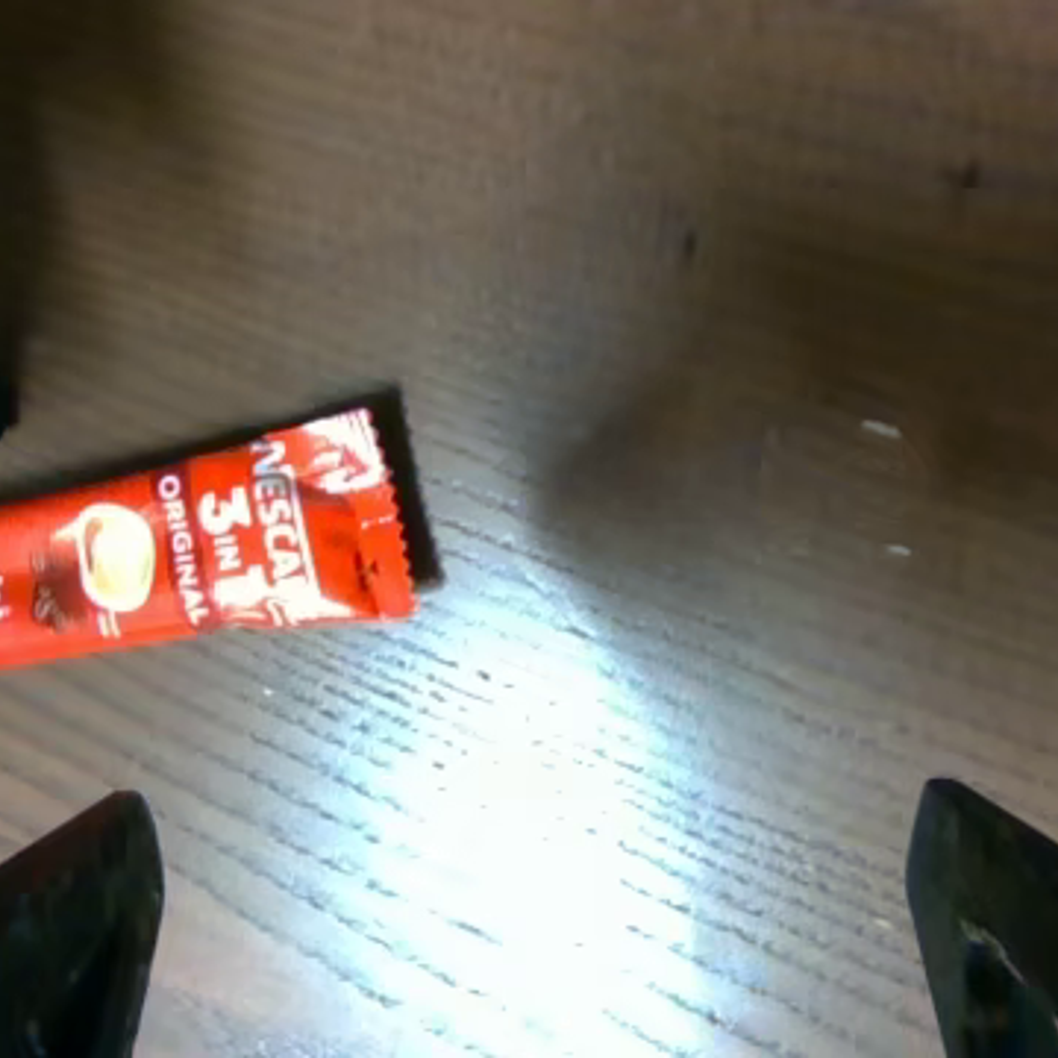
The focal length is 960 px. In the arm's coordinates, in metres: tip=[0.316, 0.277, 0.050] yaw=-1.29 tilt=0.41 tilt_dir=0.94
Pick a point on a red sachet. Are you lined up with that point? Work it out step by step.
Red sachet: pixel (242, 539)
Spot straight below the gripper: (616, 706)
Error right in the picture ≈ -0.061 m
Error up in the picture ≈ 0.026 m
Picture right, in the arm's axes = (cos(yaw), sin(yaw)) = (cos(-1.29), sin(-1.29)) = (0.277, -0.961)
Picture up, in the arm's axes = (-sin(yaw), cos(yaw)) = (0.961, 0.277)
Move = error right × picture right + error up × picture up = -0.061 × (0.277, -0.961) + 0.026 × (0.961, 0.277) = (0.008, 0.066) m
New position = tip + move = (0.316, 0.277) + (0.008, 0.066) = (0.324, 0.343) m
Length of the move = √(0.008² + 0.066²) = 0.066 m
Lined up (within 0.02 m)? 0.066 ≥ 0.02, so no
